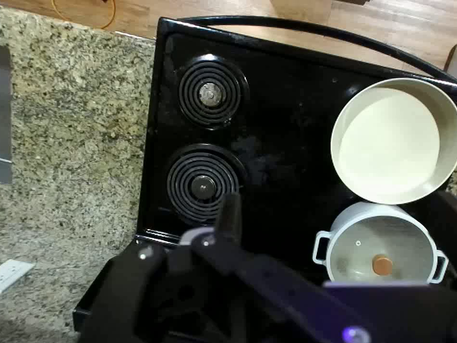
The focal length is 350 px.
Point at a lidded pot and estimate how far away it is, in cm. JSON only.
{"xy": [379, 245], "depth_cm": 80.4}
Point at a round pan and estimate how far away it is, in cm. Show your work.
Pixel: (389, 139)
Endpoints: (392, 79), (456, 165)
Span in the image = sqrt((456 - 392)^2 + (165 - 79)^2) = 107 px
Real span: about 20.4 cm
Distance = focal length * real span / span in the image = 350 * 20.4 / 107 = 66.7 cm
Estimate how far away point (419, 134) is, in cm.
68.1
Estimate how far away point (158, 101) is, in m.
0.70
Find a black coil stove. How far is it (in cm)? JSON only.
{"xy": [288, 106], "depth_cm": 69.7}
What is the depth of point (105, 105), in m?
0.75
